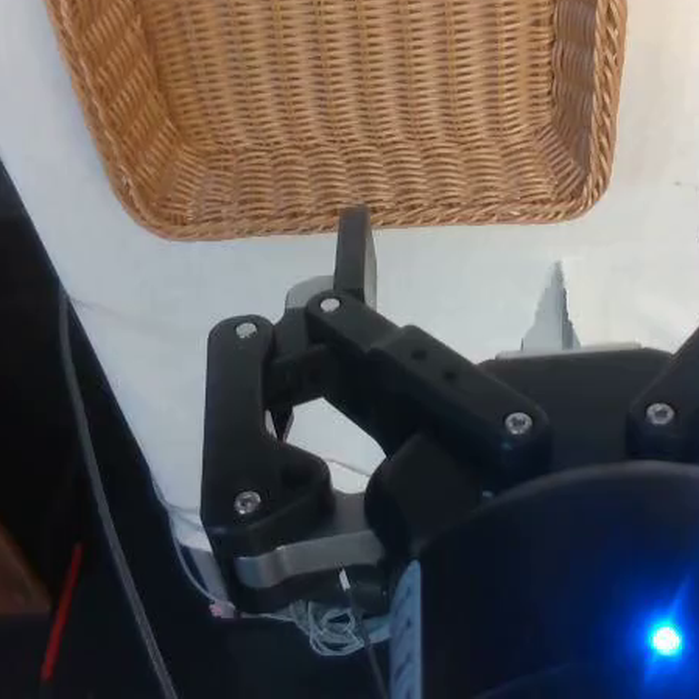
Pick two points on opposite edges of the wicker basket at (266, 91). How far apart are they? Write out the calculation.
Physical size ≈ 29.9 cm
Opposite edges: (80, 95), (617, 95)
Size in the image = 617 - 80 = 537 px
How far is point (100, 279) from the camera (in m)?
0.712
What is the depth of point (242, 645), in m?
1.140
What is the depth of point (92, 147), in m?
0.630
